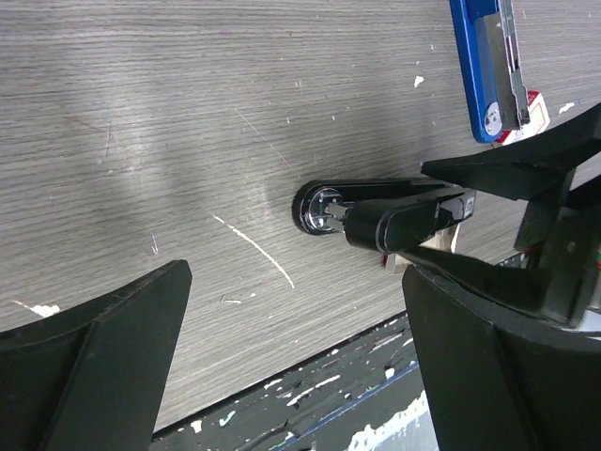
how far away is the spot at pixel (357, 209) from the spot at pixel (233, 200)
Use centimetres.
roughly 7.3 centimeters

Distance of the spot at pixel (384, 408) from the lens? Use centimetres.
roughly 34.1 centimeters

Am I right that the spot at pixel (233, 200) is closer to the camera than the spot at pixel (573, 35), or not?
yes

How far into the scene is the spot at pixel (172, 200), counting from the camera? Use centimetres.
roughly 20.1 centimeters

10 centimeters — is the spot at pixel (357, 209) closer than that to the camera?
no

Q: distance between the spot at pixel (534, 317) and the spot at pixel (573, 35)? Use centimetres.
roughly 35.5 centimeters

